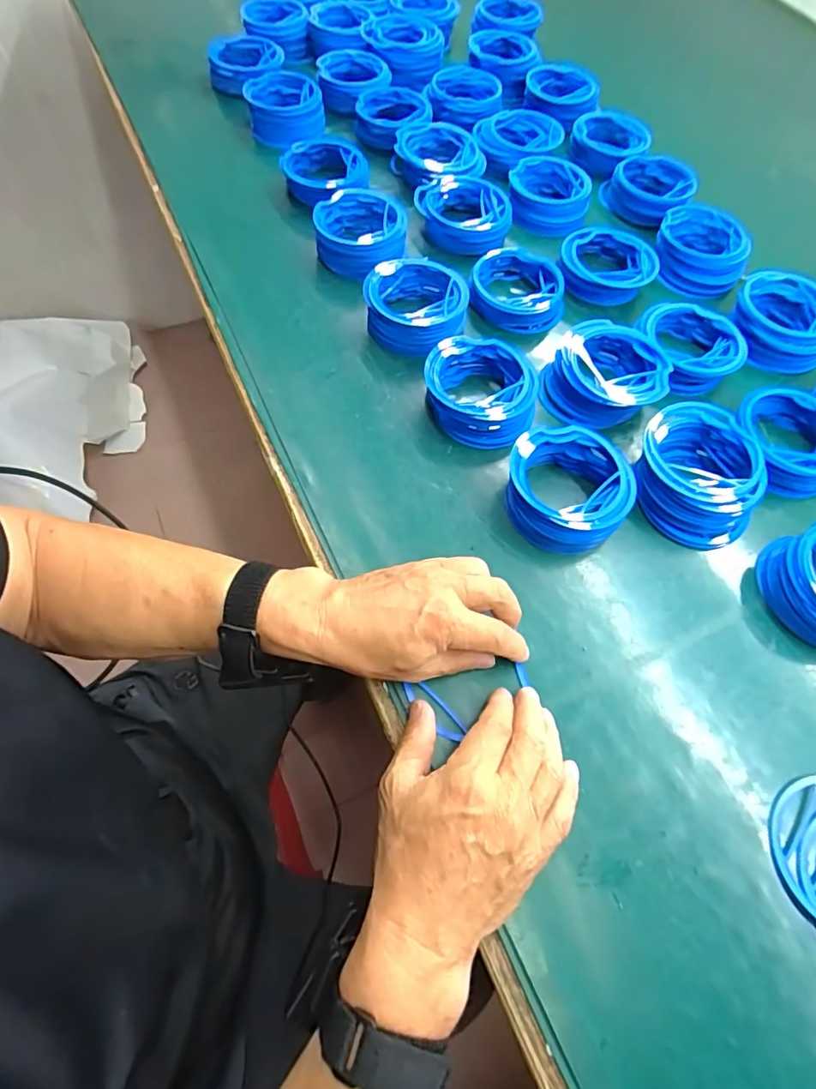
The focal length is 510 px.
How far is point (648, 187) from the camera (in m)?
0.63
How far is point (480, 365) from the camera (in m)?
0.46
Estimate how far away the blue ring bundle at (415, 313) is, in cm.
51.8
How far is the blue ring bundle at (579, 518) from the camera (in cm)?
42.9
